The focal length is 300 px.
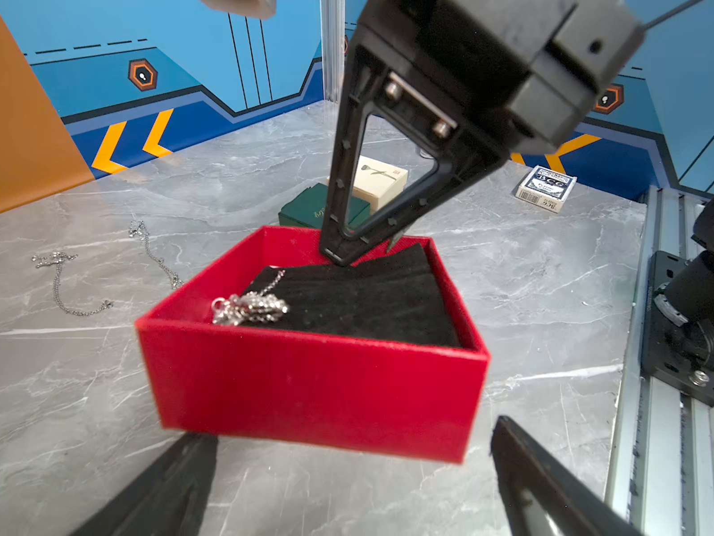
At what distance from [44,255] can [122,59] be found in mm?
323

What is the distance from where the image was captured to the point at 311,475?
217 millimetres

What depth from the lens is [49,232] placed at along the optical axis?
0.384 metres

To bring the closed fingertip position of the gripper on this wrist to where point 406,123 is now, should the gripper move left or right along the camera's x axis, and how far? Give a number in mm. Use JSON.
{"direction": "right", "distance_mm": 18}

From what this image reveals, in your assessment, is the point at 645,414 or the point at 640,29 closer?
the point at 640,29

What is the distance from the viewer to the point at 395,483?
0.217 metres

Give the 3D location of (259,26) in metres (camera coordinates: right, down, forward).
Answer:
(-0.206, -0.475, 0.621)

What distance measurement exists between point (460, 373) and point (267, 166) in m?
0.529

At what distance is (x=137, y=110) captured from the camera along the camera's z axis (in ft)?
1.700

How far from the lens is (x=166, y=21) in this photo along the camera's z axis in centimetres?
50.0

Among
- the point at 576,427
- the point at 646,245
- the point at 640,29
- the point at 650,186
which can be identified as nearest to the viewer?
the point at 640,29

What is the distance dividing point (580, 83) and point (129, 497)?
0.135m

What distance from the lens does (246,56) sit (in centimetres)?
62.6

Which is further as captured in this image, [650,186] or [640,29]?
[650,186]

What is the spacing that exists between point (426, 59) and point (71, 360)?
356mm

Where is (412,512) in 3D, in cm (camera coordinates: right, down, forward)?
(3.7, 15.5, 20.6)

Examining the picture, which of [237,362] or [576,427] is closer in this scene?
[237,362]

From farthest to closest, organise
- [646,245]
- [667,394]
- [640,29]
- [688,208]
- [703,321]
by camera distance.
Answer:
[688,208]
[646,245]
[703,321]
[667,394]
[640,29]

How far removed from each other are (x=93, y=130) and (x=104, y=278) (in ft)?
0.997

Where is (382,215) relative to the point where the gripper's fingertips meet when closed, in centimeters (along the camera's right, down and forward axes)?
(1.1, -7.0, 3.1)

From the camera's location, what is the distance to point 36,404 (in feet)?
0.797

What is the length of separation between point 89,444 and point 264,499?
0.139 m

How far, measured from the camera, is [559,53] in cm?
7.0

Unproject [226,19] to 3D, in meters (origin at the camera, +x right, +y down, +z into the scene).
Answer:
(-0.253, -0.448, 0.570)

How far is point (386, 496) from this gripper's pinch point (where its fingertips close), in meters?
0.154

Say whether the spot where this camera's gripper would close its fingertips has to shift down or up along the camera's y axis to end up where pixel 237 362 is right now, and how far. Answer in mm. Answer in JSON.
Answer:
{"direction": "up", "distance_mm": 28}

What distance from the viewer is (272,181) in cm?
49.1
